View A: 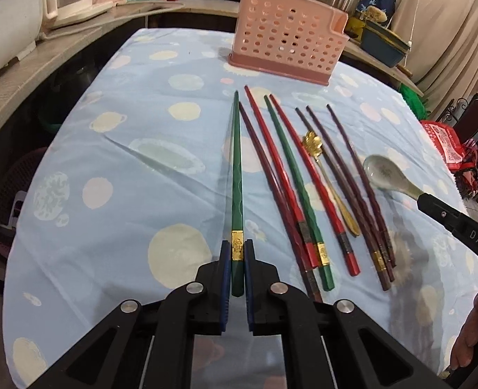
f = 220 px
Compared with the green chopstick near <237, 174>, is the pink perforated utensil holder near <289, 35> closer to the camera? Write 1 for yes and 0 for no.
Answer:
0
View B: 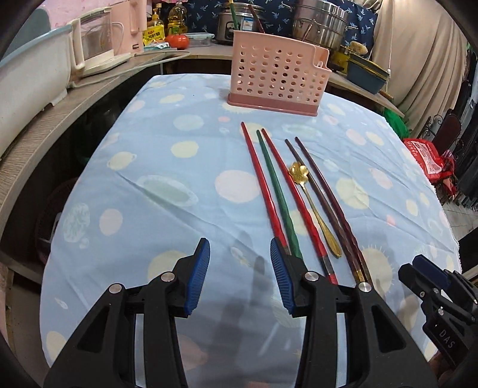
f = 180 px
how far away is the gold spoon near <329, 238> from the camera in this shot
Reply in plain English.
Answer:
About 16.7 cm.
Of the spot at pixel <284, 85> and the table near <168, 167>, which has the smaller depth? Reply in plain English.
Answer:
Should be the table near <168, 167>.
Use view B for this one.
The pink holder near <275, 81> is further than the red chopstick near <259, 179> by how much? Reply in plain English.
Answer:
Around 7.2 cm deeper.
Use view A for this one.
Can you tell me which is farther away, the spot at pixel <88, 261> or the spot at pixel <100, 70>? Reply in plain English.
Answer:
My answer is the spot at pixel <100, 70>.
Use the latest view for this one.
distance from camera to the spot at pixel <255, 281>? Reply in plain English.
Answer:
Somewhere near 13.8 cm.
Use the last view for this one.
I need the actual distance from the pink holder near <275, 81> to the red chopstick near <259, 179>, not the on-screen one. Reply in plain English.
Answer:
They're about 20.2 cm apart.
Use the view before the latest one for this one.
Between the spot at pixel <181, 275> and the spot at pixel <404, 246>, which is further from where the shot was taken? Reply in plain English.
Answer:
It's the spot at pixel <404, 246>.
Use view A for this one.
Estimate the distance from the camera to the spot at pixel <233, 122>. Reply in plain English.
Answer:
The spot at pixel <233, 122> sits about 22.1 cm away.
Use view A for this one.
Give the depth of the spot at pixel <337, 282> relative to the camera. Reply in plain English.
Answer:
Approximately 15.1 cm.
